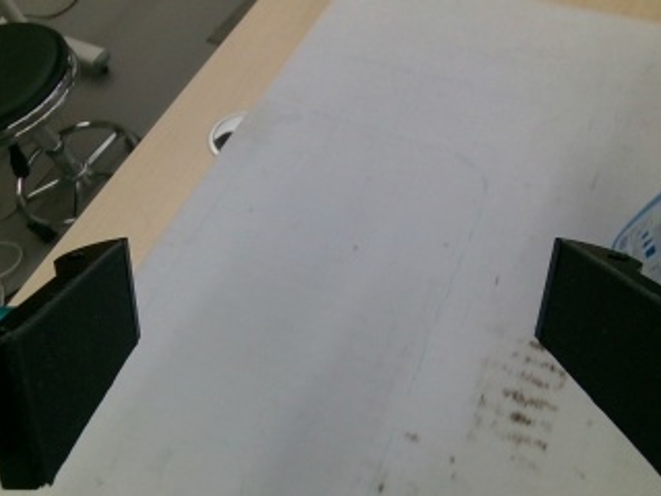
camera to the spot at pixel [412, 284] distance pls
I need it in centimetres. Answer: About 29.7cm.
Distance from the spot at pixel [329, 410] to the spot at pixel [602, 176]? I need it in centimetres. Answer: About 24.9cm.
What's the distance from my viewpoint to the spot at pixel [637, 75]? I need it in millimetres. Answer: About 371mm.
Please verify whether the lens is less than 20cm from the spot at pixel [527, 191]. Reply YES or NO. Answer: NO.
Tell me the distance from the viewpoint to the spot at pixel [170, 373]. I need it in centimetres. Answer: About 27.8cm.
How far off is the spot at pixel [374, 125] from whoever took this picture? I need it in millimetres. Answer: About 364mm.
